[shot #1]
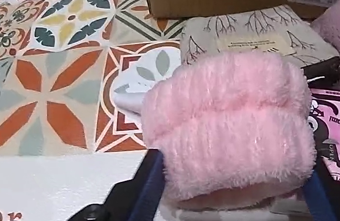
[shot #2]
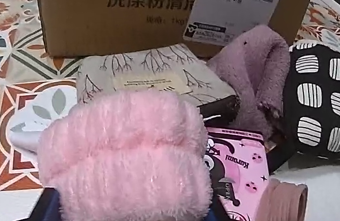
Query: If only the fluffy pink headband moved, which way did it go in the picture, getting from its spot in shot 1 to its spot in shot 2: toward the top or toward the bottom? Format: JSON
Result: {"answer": "toward the bottom"}
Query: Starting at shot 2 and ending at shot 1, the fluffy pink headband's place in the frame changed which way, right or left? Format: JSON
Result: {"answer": "right"}
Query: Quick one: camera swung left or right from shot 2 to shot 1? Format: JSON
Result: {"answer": "left"}
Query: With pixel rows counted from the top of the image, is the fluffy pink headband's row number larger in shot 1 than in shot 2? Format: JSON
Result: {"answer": "no"}
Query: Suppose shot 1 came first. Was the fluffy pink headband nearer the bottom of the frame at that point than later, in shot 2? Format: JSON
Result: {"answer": "no"}
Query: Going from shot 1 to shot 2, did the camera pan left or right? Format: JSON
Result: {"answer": "right"}
